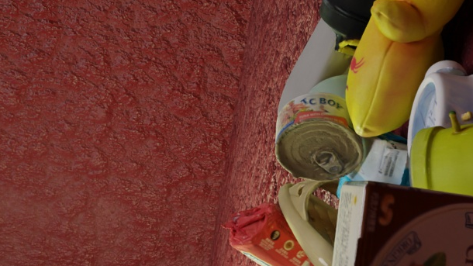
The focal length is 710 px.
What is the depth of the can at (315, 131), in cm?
69.8
